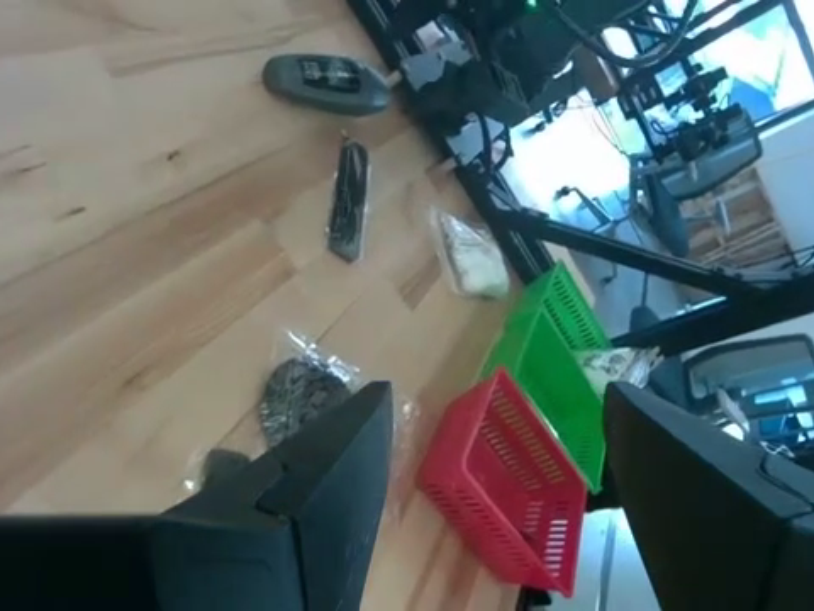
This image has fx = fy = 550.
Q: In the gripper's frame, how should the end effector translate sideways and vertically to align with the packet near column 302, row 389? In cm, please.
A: 11.0 cm to the left and 11.1 cm down.
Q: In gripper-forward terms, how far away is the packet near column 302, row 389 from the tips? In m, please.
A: 0.214 m.
